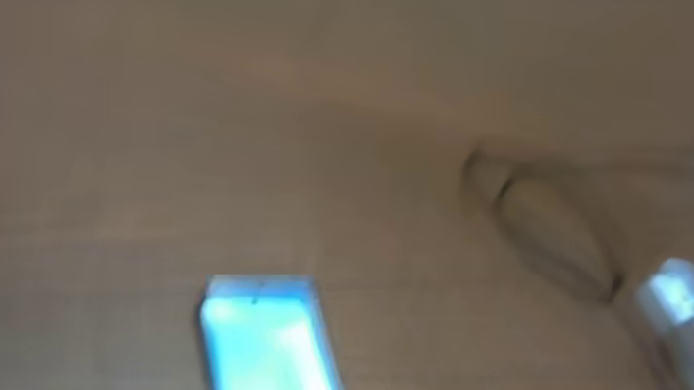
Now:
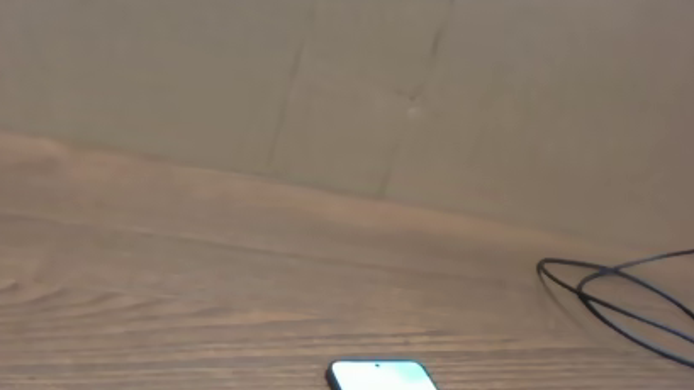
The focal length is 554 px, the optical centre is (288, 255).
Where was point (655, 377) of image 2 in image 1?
[542, 311]
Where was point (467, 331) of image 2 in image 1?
[368, 254]
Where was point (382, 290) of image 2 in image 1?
[286, 197]
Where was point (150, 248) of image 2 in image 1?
[6, 128]
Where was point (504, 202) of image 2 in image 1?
[450, 82]
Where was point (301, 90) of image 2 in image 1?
out of view
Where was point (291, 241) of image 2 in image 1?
[191, 122]
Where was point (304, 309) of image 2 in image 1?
[189, 223]
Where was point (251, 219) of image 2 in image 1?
[147, 87]
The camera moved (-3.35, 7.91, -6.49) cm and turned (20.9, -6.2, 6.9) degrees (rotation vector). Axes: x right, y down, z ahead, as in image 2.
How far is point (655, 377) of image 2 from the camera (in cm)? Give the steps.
Match in image 1: (542, 311)
Lens distortion: small
With the camera's turn undone = (542, 311) rotated by (-20.9, 6.2, -6.9) degrees = (671, 501)
Disparity in y = 501 - 377 = 124 px
Pixels from centre = 501 - 255 = 246 px
Depth = (focal length · move down - pixels from centre · move ahead) / disparity = (554 · 7.91 - 246 · (-6.49)) / 124 = (4382.14 - (-1596.54)) / 124 = 5978.68 / 124 = 48.2 cm
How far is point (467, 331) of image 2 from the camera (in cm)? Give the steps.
Match in image 1: (368, 254)
Lens distortion: small
With the camera's turn undone = (368, 254) rotated by (-20.9, 6.2, -6.9) degrees = (451, 453)
Disparity in y = 453 - 331 = 122 px
Pixels from centre = 453 - 255 = 198 px
Depth = (focal length · move down - pixels from centre · move ahead) / disparity = (554 · 7.91 - 198 · (-6.49)) / 122 = (4382.14 - (-1285.02)) / 122 = 5667.16 / 122 = 46.5 cm
